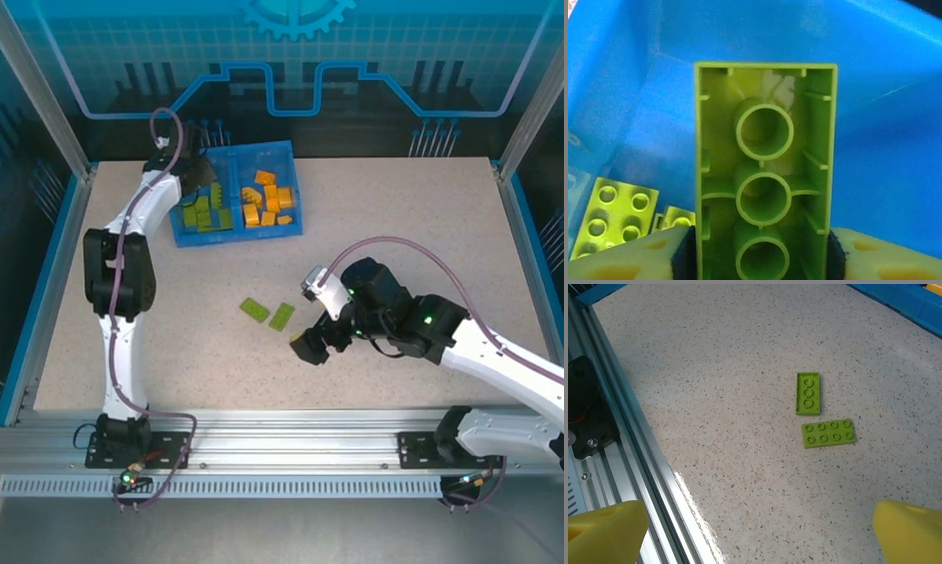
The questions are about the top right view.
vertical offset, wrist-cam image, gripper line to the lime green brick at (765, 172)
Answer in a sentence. According to the wrist camera, the lime green brick at (765, 172) sits relative to the claw's center line at 2.3cm up.
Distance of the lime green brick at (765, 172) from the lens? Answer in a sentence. From the viewpoint of this photo, the lime green brick at (765, 172) is 8.4cm away.
